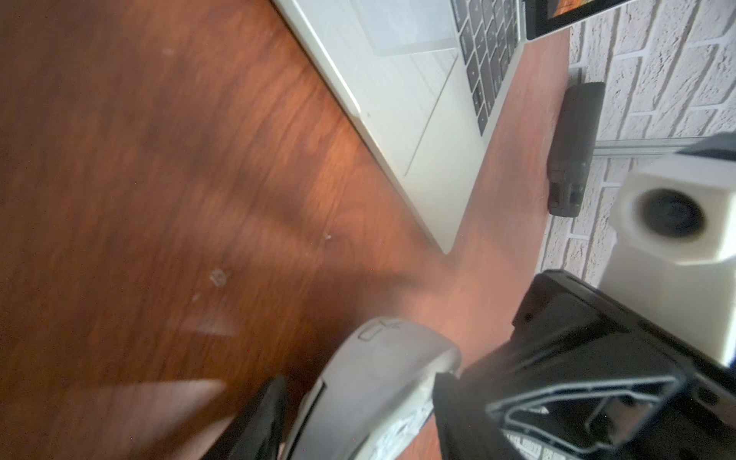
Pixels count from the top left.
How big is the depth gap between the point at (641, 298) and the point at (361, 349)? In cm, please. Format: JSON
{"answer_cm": 3}
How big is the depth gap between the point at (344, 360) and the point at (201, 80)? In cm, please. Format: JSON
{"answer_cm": 3}
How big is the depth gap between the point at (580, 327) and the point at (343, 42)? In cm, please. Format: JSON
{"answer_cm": 3}
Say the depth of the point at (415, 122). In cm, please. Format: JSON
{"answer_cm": 14}
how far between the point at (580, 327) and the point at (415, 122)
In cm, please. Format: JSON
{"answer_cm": 13}
